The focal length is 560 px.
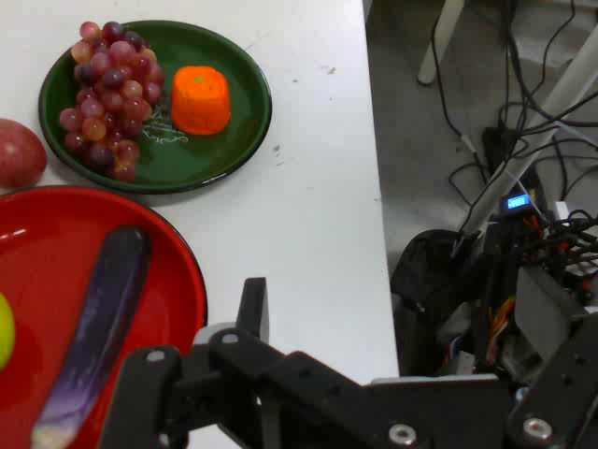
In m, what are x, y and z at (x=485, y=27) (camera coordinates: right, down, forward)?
(0.522, -0.552, 1.603)

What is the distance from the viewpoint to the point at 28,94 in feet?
1.895

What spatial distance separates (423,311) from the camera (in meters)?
0.957

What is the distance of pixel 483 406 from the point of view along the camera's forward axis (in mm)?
109

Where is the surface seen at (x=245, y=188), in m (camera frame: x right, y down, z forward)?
(-0.053, -0.035, 0.553)

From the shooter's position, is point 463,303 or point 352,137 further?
point 463,303

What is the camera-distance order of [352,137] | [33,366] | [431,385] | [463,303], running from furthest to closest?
1. [463,303]
2. [352,137]
3. [33,366]
4. [431,385]

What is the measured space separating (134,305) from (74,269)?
0.229ft

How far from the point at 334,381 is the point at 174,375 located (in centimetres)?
3.7

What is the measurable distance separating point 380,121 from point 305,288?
93.7 cm

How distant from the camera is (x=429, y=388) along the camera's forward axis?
0.116 m

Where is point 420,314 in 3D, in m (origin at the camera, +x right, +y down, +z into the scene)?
(0.205, 0.154, 0.957)

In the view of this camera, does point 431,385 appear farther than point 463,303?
No

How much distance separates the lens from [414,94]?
1.434m

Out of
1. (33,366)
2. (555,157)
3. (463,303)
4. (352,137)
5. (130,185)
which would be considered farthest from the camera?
(555,157)

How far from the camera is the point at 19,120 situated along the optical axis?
56.0cm

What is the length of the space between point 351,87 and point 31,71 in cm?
34.1

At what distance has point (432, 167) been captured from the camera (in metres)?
1.313

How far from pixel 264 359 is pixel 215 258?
0.392m

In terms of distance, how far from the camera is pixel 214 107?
21.85 inches

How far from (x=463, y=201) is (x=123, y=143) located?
0.921 meters

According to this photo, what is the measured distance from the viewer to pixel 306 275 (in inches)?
20.26
